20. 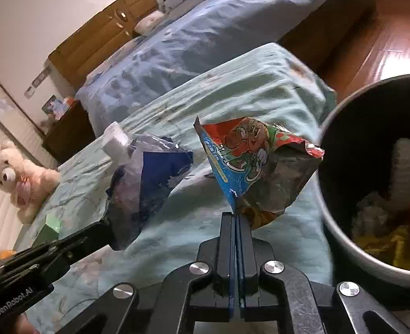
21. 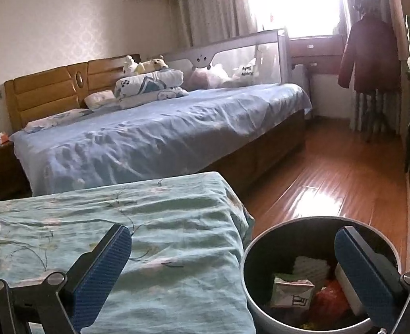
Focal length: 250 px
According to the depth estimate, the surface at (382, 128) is 187.3 cm from the camera.
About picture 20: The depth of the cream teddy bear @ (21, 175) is 52.5 cm.
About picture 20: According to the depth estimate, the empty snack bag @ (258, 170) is 11.9 cm from the camera.
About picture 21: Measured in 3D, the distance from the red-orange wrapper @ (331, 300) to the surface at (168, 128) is 75.5 cm.
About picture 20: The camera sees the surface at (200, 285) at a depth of 7.6 cm.
